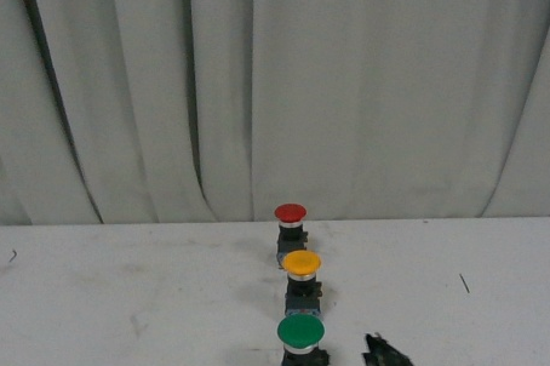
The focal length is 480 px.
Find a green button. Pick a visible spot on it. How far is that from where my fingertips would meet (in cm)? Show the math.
Where the fingertips would meet: pixel (326, 356), depth: about 10.0 cm
Green button: pixel (299, 342), depth: about 38.6 cm
Forward = object depth - fingertip depth = 38.6 - 10.0 = 28.6 cm
Right of the fingertips: about 0.1 cm
Down from the fingertips: about 5.3 cm
Straight-line distance = sqrt(forward^2 + right^2 + down^2) = sqrt(28.6^2 + 0.1^2 + 5.3^2) = 29.1 cm
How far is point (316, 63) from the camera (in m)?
0.57
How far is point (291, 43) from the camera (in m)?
0.55
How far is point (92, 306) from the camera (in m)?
0.55
